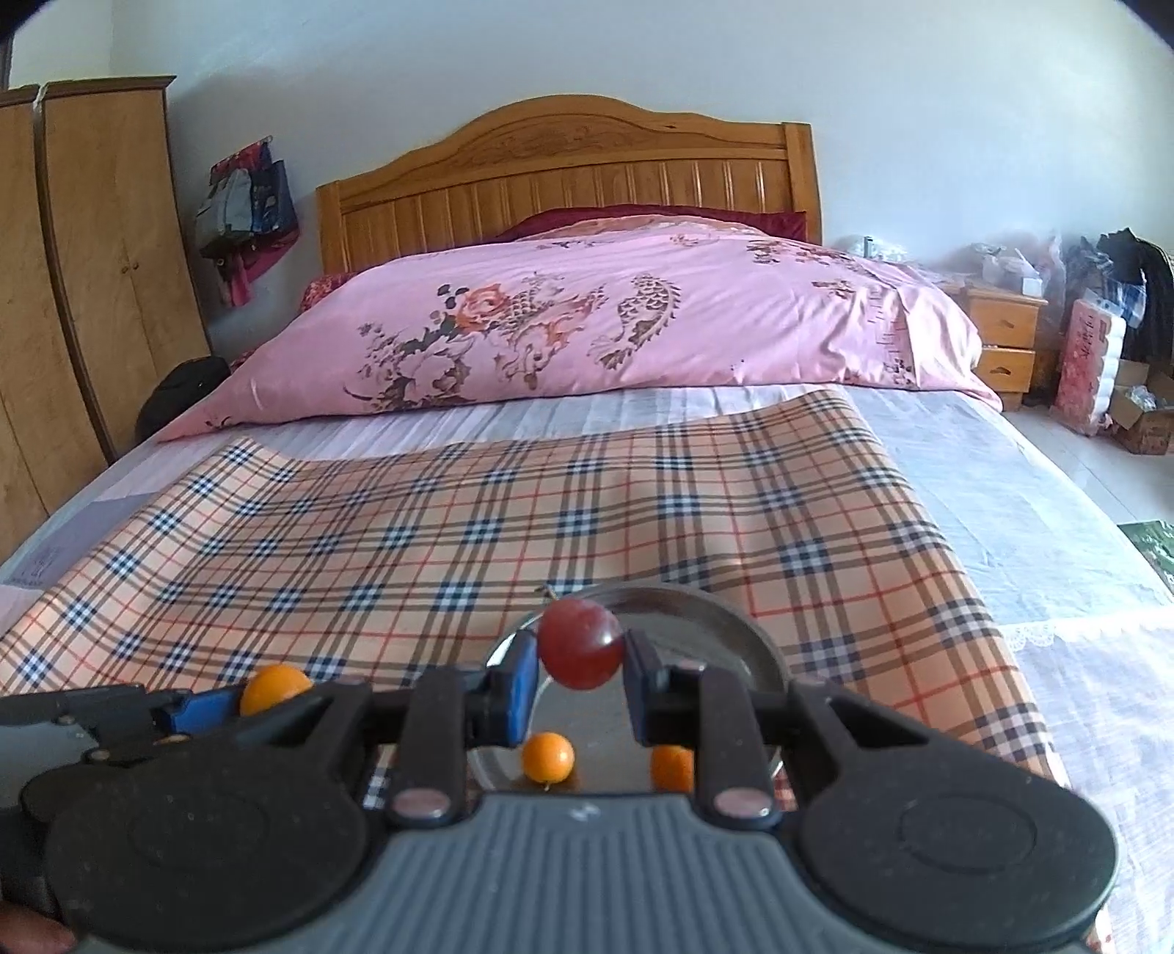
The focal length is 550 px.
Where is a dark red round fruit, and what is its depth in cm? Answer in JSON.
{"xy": [580, 637], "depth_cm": 13.6}
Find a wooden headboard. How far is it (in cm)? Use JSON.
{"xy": [540, 153], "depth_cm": 169.6}
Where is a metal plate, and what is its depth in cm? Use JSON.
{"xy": [687, 624], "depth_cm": 39.2}
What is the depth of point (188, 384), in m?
1.717
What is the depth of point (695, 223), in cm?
143.6
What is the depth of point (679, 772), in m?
0.257
